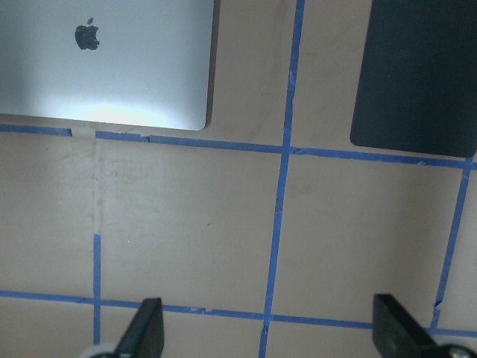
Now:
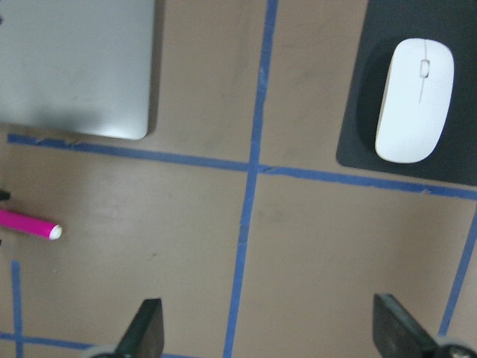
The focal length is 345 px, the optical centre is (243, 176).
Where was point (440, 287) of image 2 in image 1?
[438, 241]
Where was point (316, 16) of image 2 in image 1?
[330, 31]
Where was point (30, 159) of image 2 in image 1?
[111, 151]
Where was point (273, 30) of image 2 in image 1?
[299, 44]
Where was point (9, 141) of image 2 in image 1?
[96, 136]
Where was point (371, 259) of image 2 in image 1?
[382, 220]
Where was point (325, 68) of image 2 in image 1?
[339, 70]
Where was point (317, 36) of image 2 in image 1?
[332, 46]
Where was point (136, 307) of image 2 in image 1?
[194, 268]
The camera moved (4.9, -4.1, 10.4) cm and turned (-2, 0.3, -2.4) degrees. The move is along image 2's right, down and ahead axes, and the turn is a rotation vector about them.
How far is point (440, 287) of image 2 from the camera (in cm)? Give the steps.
Match in image 1: (438, 241)
Lens distortion: small
Corrected for the turn = (438, 241) rotated by (2, -0.3, 2.4) degrees = (432, 236)
Shift in y = 236 - 287 = -51 px
Pixels from centre = 236 - 176 = 60 px
Depth = (focal length · move down - pixels from centre · move ahead) / shift = (345 · (-4.1) - 60 · 10.4) / (-51) = (-1414.5 - 624) / (-51) = -2038.5 / (-51) = 40.0 cm
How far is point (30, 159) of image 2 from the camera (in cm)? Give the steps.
Match in image 1: (111, 151)
Lens distortion: small
Corrected for the turn = (111, 151) rotated by (2, -0.3, 2.4) degrees = (110, 133)
Shift in x = 110 - 30 = 80 px
Pixels from centre = 110 - 243 = -133 px
Depth = (focal length · move right - pixels from centre · move ahead) / shift = (345 · 4.9 - (-133) · 10.4) / 80 = (1690.5 - (-1383.2)) / 80 = 3073.7 / 80 = 38.4 cm
